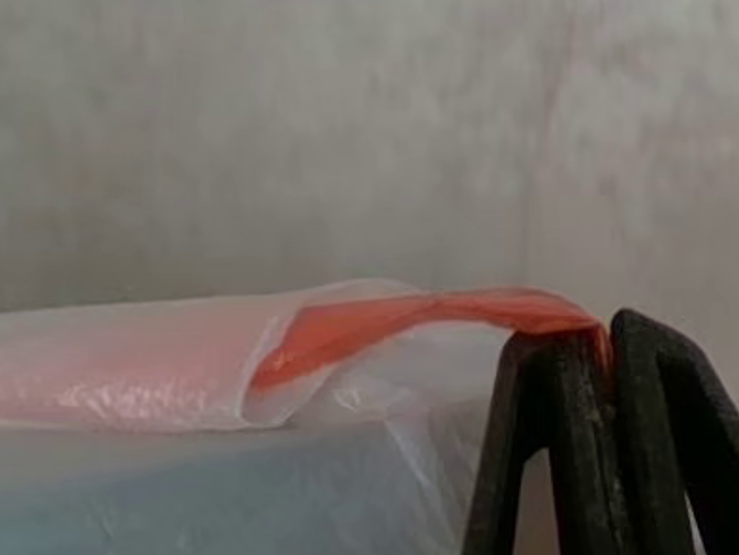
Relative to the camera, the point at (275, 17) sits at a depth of 13.8 inches.
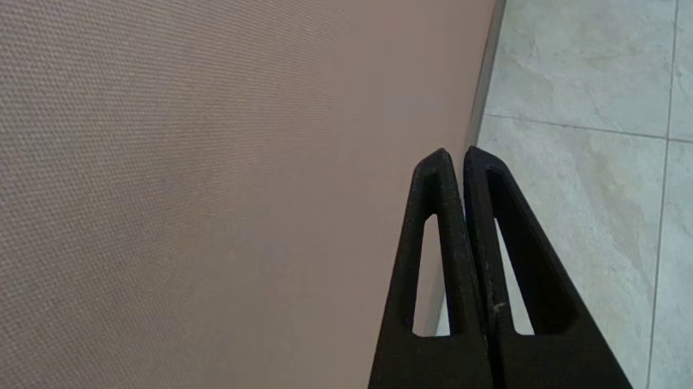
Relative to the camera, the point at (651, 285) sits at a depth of 30.5 inches.
